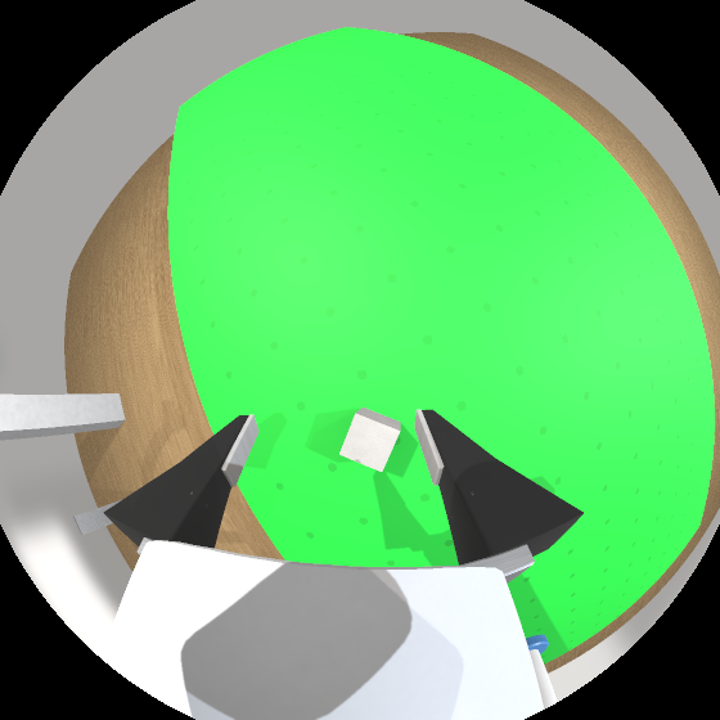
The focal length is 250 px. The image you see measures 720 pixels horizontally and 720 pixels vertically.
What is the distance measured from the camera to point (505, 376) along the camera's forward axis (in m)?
0.174

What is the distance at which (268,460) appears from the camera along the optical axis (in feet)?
0.672

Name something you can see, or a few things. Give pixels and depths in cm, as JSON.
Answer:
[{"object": "cube", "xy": [370, 439], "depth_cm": 15.9}]

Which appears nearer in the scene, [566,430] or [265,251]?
[566,430]

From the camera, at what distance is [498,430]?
17.3 centimetres

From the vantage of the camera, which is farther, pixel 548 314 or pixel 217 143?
pixel 217 143

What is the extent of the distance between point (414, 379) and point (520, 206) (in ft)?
0.683

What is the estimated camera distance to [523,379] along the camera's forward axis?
171 millimetres

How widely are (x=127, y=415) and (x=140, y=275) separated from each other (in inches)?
46.99

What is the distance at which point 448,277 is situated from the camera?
0.615 ft

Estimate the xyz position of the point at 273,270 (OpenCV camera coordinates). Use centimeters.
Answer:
(-8.3, -8.6, 21.6)

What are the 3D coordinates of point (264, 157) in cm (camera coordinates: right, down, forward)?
(-12.9, -27.3, 23.5)

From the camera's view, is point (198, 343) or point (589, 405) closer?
point (589, 405)

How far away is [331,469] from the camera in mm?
194

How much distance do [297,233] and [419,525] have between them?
294mm

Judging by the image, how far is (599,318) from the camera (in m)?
0.157

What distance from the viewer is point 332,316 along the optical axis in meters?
0.202

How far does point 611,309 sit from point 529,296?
11.3 cm
